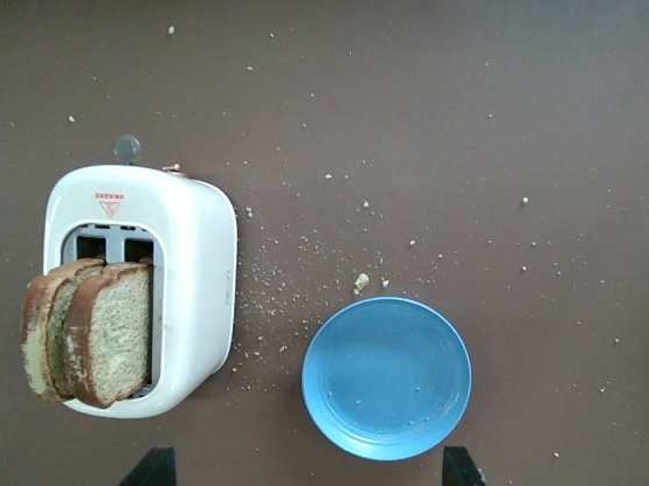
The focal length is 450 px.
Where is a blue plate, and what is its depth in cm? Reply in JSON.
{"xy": [386, 373], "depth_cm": 54.6}
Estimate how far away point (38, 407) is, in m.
0.561
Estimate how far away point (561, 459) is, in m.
0.560
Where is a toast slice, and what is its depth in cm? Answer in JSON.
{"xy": [50, 291], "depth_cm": 32.0}
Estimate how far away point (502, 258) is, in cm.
53.3
